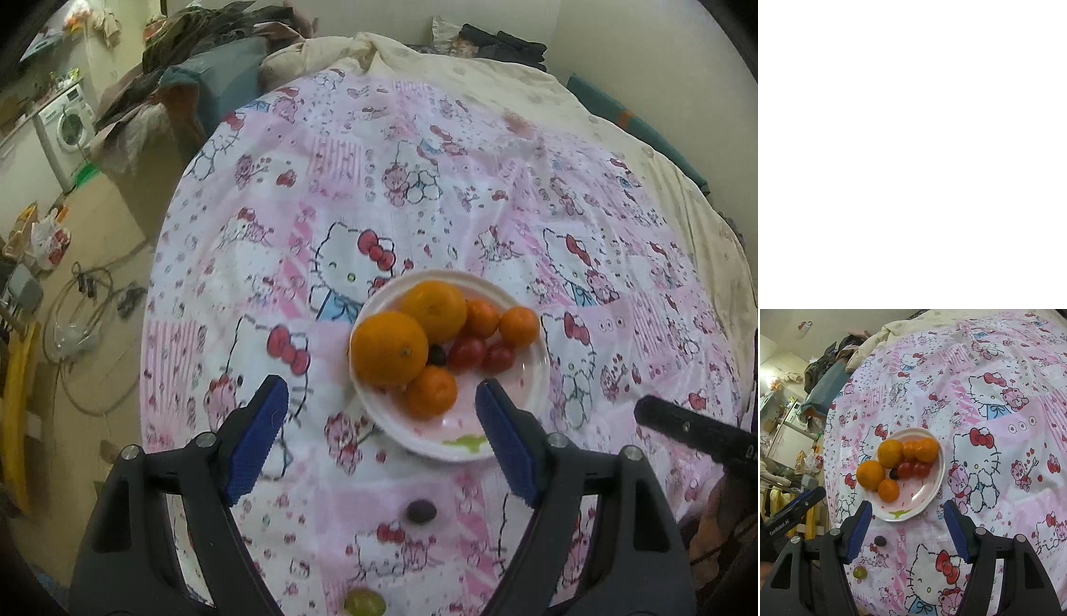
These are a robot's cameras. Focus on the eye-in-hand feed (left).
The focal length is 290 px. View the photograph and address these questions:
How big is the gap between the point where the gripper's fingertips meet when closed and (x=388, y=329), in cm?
9.5

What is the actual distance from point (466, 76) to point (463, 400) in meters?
1.151

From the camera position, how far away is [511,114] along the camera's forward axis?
59.2 cm

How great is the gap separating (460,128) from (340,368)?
55.4 centimetres

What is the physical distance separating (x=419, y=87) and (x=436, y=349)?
2.105ft

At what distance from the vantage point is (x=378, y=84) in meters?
0.523

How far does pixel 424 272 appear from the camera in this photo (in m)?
0.306

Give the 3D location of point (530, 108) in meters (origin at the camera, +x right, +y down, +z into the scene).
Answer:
(0.522, -0.686, 0.754)

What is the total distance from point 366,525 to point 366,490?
3.1 centimetres

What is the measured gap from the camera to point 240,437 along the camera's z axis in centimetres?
7.3

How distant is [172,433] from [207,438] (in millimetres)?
216

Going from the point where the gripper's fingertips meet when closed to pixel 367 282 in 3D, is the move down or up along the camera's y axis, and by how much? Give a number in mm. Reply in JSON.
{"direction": "up", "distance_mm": 58}

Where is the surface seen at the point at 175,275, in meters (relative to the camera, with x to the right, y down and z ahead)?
(-0.234, -0.032, 0.274)

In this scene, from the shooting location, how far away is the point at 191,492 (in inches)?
1.91

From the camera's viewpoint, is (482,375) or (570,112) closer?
(482,375)

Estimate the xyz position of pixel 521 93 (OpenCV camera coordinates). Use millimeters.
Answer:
(546, -817, 813)

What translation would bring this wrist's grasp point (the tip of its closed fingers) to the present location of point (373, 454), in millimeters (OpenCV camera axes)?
(-6, 91, 91)

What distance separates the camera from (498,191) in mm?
415

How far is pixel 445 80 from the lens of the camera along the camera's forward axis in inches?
25.22

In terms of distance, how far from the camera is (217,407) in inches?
8.15

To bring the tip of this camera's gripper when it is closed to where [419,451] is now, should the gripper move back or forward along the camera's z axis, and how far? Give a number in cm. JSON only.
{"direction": "forward", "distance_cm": 7.7}

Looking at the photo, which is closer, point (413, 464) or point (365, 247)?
point (413, 464)

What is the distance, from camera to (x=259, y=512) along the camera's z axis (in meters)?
0.169

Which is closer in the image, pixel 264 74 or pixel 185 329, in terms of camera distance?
pixel 185 329

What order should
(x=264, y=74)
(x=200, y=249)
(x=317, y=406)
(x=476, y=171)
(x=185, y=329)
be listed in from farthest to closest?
(x=264, y=74)
(x=476, y=171)
(x=200, y=249)
(x=185, y=329)
(x=317, y=406)

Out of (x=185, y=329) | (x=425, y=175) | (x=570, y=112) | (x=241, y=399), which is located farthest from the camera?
(x=570, y=112)

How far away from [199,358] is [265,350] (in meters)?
0.074
